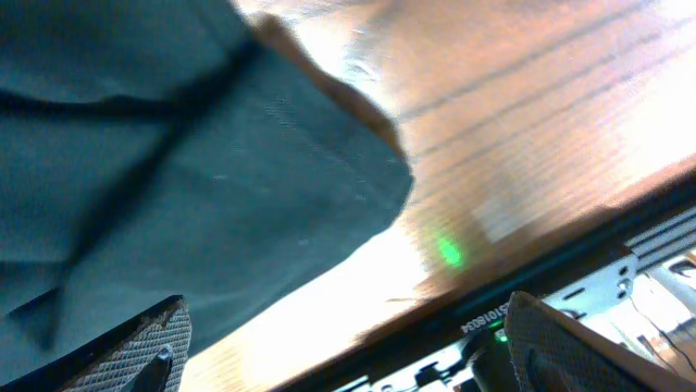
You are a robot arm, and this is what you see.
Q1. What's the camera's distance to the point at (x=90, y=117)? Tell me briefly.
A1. Depth: 12.4 cm.

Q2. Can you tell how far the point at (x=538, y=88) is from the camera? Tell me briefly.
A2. Looks like 16.5 cm.

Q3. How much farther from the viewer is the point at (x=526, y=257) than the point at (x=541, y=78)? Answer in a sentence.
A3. It's 8.7 cm farther away.

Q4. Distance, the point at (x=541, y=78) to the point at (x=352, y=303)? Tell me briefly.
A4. Estimated: 16.7 cm.

